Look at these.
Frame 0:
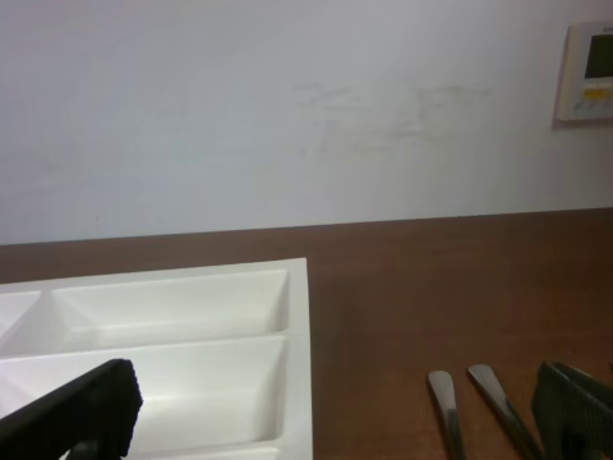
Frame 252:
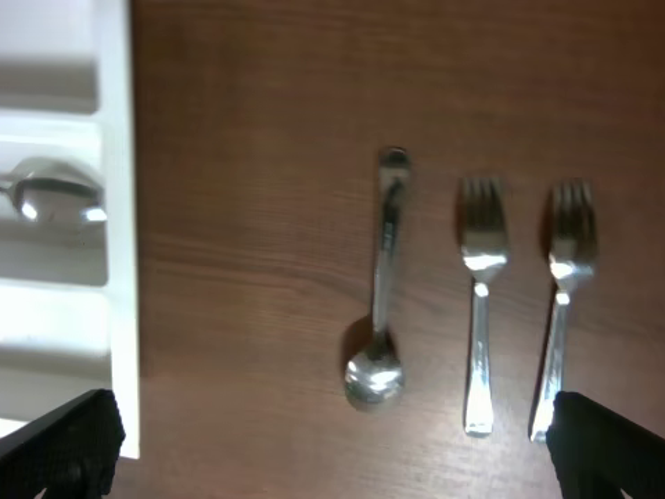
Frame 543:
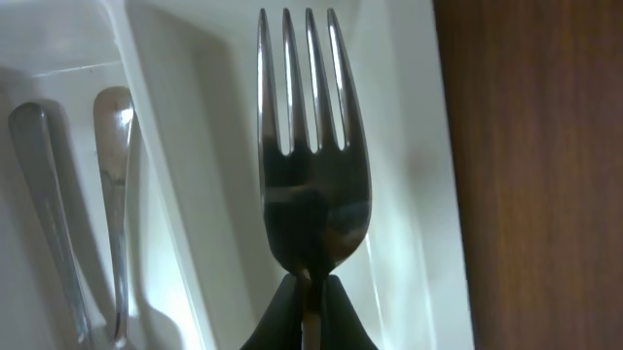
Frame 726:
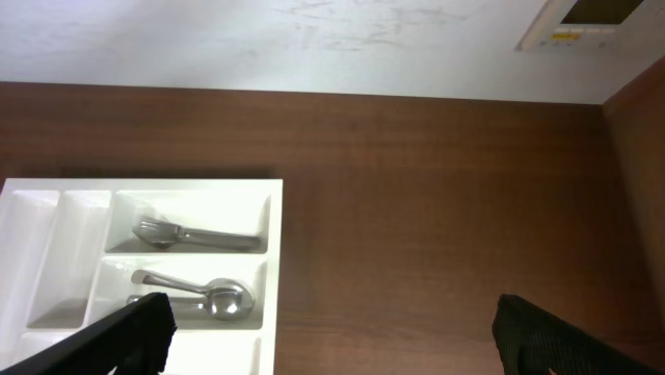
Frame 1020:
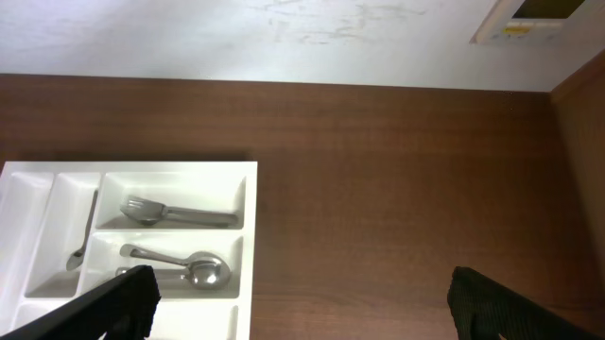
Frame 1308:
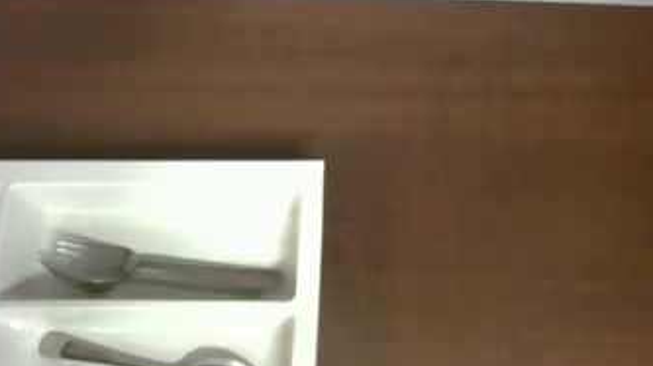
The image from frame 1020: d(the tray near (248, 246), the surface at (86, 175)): 31 centimetres.
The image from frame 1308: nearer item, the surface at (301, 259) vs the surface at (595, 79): The surface at (301, 259).
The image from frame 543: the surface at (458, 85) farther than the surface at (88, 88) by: 4 centimetres.
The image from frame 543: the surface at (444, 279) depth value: 15 centimetres.
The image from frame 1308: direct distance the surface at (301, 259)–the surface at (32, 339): 23 centimetres.
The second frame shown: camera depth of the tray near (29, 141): 30 centimetres.
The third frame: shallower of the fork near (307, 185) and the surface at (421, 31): The fork near (307, 185).
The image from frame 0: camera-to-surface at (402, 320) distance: 42 centimetres.
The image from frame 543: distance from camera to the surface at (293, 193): 9 centimetres.
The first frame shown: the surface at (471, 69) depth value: 55 centimetres.
